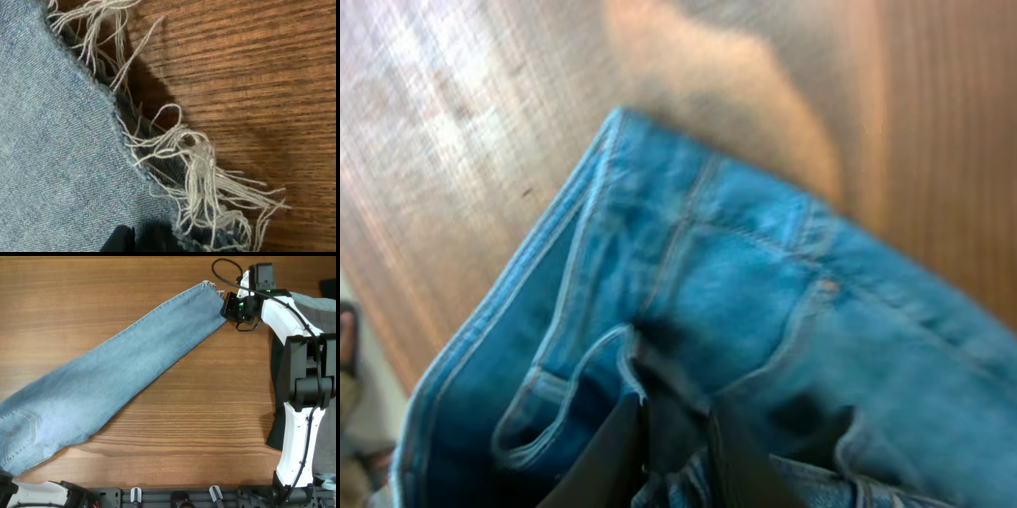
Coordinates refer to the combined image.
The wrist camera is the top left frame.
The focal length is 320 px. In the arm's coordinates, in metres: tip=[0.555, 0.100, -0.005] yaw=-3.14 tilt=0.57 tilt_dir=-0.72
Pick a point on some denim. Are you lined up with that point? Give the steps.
Denim: pixel (4, 145)
Where the gripper would land: (153, 232)
Error right in the image ≈ -0.070 m
Error up in the image ≈ 0.023 m
Image right, in the arm's axes = (cos(yaw), sin(yaw)) = (cos(-3.14), sin(-3.14)) = (-1.000, -0.002)
Image up, in the arm's axes = (-sin(yaw), cos(yaw)) = (0.002, -1.000)
Move = error right × image right + error up × image up = -0.070 × (-1.000, -0.002) + 0.023 × (0.002, -1.000) = (0.070, -0.023) m
Target = tip + move = (0.555, 0.100) + (0.070, -0.023) = (0.625, 0.077) m
Distance to move = √(0.070² + (-0.023)²) = 0.074 m
Lined up (within 0.02 m)? 0.074 ≥ 0.02, so no
